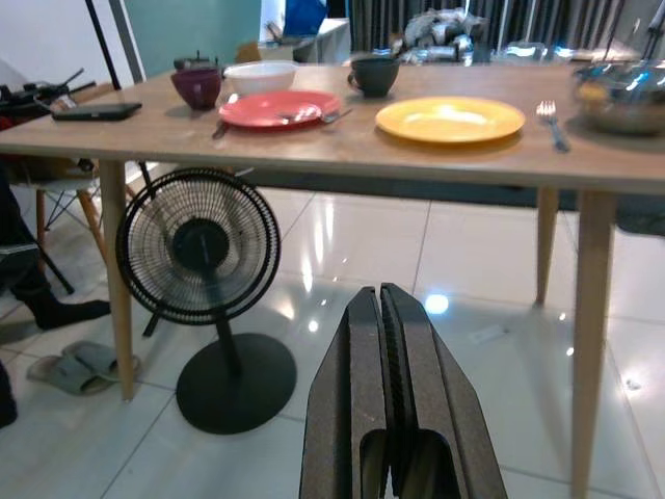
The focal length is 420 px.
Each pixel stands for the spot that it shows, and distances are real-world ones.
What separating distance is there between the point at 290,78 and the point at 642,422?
3.719 feet

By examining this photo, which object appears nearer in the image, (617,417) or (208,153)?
(208,153)

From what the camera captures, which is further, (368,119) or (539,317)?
(539,317)

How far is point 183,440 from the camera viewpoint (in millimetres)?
1047

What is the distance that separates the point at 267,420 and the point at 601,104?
0.961m

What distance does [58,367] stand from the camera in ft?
4.005

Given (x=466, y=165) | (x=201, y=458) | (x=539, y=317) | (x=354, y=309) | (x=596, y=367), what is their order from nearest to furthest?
(x=354, y=309) → (x=466, y=165) → (x=596, y=367) → (x=201, y=458) → (x=539, y=317)

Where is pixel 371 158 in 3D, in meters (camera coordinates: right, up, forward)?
(0.053, 0.116, 0.583)

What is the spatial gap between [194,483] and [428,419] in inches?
42.24

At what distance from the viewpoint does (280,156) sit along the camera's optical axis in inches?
24.37

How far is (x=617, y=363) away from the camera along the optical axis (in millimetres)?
1146

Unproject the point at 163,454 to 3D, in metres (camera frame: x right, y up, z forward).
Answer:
(-0.411, -0.515, 1.015)

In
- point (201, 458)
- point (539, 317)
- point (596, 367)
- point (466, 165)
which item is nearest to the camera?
point (466, 165)

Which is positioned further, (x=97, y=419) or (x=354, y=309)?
(x=97, y=419)

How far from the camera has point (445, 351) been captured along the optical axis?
77 millimetres

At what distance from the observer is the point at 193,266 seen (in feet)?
2.954

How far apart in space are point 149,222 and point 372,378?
886mm

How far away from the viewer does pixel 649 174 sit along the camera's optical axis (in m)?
0.489

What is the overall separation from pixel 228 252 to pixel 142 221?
0.596 feet

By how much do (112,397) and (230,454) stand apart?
1.332 ft

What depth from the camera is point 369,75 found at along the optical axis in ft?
2.609

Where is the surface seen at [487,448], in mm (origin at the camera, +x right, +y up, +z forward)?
(24, -32, 65)

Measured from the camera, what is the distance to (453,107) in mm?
700
